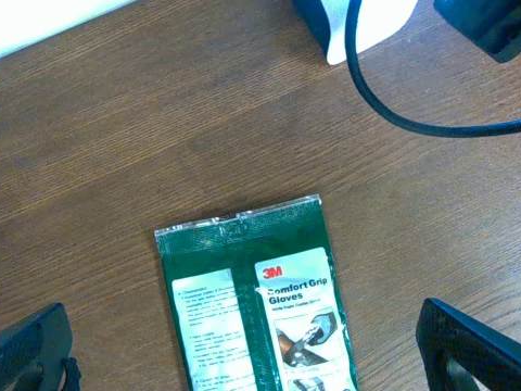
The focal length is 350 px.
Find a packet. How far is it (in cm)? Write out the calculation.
Pixel: (258, 313)
Edge pixels: (176, 327), (338, 292)
Span in the image = √((338 − 176)² + (327 − 292)²) = 166 px
Real span ≈ 13.5 cm
Depth = focal length × real span / span in the image = 350 × 13.5 / 166 = 28.5 cm
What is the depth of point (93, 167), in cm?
31.8
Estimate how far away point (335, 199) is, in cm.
31.4
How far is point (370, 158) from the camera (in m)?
0.319
